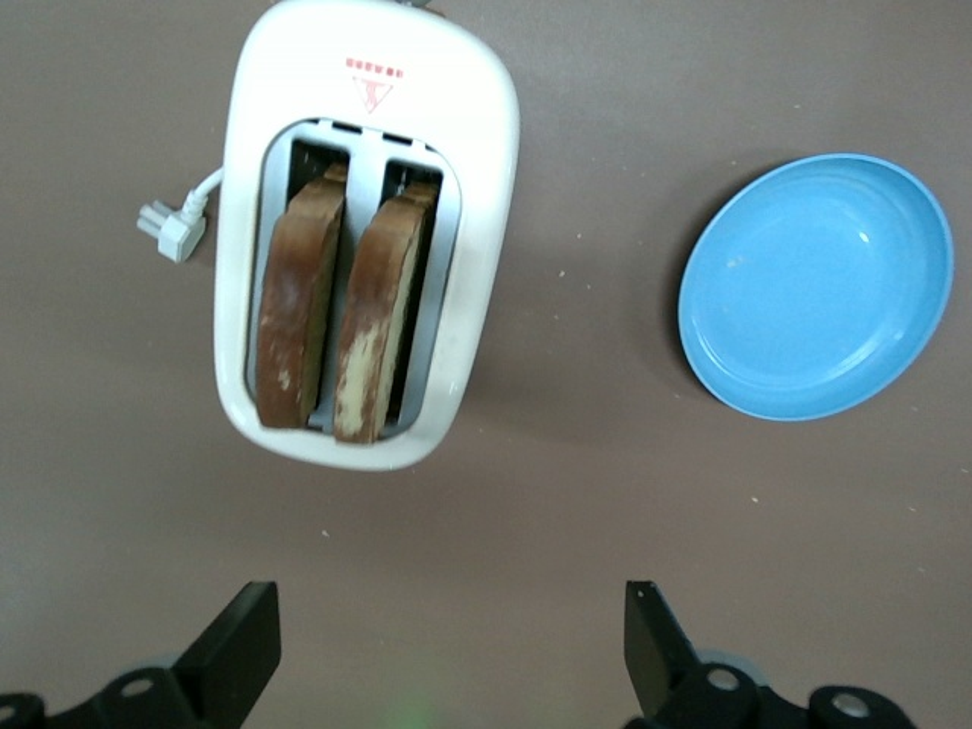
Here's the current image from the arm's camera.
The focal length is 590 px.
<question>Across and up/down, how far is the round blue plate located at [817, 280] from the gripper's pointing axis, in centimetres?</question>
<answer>right by 25.4 centimetres, up by 10.6 centimetres</answer>
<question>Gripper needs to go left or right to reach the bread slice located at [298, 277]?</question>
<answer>left</answer>
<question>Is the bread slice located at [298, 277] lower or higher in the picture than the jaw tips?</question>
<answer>higher</answer>
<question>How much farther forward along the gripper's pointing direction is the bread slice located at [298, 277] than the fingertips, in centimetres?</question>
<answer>6.7 centimetres</answer>
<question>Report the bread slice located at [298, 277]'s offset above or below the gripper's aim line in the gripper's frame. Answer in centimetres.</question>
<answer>up by 9.2 centimetres</answer>
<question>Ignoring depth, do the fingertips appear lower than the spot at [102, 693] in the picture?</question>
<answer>no</answer>
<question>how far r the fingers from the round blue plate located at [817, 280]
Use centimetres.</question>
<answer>39.5 centimetres</answer>
